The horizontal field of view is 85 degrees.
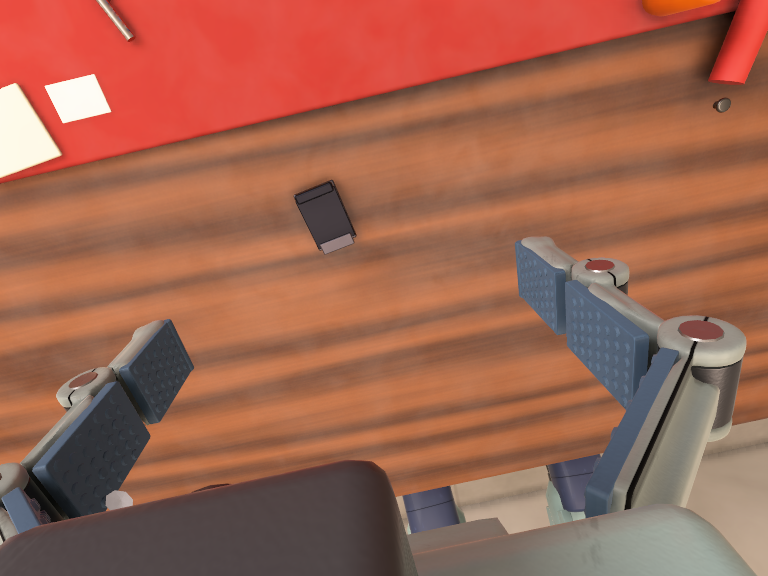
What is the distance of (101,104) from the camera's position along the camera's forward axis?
290 millimetres

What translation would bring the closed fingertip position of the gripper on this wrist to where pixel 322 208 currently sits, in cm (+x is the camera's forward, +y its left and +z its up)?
(16.0, 3.4, 7.0)

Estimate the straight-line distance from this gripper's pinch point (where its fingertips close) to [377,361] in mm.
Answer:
239

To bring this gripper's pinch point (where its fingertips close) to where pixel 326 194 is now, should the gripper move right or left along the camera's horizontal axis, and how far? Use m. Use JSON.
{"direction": "left", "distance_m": 0.030}

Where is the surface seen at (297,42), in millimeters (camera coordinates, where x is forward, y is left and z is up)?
(284, 58, 165)

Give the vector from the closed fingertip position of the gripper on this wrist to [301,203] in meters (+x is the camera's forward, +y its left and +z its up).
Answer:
(0.155, 0.049, 0.073)

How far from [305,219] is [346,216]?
0.106 feet

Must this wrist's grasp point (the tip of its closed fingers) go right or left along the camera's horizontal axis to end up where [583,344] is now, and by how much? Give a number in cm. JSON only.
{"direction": "right", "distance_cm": 7.4}

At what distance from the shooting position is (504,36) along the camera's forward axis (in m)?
0.291

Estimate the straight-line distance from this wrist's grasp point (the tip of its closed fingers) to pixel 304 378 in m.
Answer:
0.254

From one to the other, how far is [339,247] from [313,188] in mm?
51

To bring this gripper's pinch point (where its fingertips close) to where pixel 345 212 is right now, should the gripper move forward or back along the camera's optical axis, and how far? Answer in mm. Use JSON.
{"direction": "forward", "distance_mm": 164}

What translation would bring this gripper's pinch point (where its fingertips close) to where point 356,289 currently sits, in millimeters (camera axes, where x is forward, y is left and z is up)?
(198, 10, 6)

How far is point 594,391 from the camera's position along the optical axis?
436 mm

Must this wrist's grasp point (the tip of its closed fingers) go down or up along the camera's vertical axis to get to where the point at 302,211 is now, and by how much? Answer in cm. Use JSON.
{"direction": "up", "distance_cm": 6.7}

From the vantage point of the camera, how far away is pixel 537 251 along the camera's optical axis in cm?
15.1

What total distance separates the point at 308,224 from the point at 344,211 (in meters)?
0.031

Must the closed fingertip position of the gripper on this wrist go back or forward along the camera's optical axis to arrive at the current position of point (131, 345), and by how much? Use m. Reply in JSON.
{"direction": "back", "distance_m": 0.021}

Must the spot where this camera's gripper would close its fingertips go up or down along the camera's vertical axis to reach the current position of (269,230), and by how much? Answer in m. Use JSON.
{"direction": "up", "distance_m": 0.054}

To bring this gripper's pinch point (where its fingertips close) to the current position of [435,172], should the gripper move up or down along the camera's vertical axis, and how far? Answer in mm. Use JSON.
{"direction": "up", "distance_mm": 98}
